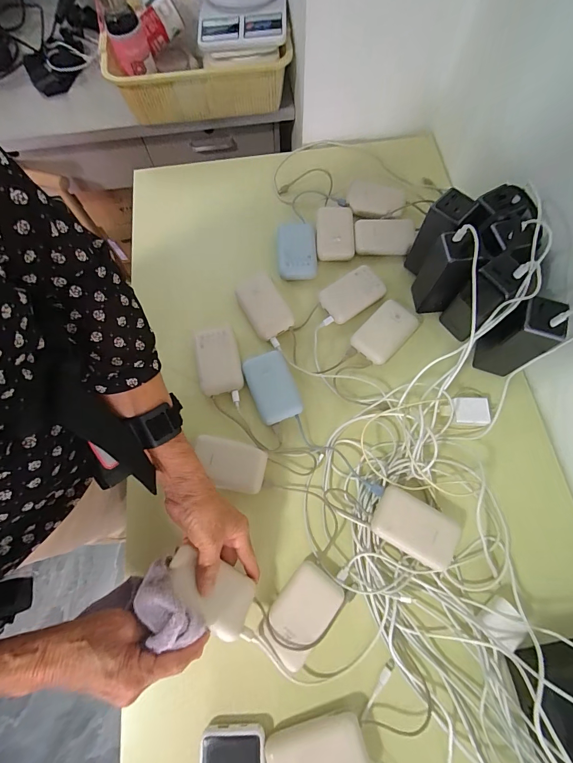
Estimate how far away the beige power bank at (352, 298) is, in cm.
55.2
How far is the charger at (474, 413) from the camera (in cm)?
48.9
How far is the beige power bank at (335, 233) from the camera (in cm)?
59.2
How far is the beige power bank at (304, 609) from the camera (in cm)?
40.7
